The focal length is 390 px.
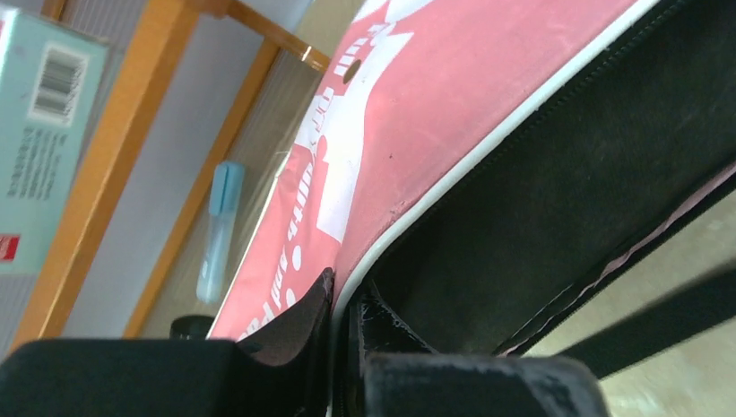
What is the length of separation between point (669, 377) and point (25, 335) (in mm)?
297

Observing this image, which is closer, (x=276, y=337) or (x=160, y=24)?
(x=276, y=337)

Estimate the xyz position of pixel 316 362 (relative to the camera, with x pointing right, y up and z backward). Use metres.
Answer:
(-0.009, -0.026, -0.065)

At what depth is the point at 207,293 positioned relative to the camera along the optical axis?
1.018ft

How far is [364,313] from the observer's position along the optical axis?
0.098 meters

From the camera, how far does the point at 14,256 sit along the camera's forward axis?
0.546 ft

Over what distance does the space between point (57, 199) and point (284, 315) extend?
14.0cm

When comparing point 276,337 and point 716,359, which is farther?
point 716,359

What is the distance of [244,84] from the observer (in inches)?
12.83

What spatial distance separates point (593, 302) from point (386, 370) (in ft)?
0.635

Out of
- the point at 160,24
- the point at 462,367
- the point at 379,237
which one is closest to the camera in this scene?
the point at 462,367

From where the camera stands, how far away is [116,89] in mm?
147

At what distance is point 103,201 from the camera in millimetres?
154

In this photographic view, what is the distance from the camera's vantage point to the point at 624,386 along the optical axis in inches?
7.00

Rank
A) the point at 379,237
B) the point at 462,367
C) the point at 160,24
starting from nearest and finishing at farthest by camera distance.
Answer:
the point at 462,367
the point at 379,237
the point at 160,24

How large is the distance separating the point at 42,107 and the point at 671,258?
0.910 ft

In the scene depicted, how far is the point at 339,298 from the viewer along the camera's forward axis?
0.107 meters

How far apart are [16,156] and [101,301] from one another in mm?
261

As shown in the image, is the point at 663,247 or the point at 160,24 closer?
the point at 160,24

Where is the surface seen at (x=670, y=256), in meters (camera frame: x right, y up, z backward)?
(0.138, -0.022, -0.173)

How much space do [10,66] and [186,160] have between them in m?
0.204

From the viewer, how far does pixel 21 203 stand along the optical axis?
16.1 centimetres

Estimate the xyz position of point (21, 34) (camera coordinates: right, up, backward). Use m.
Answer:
(-0.127, 0.064, -0.142)
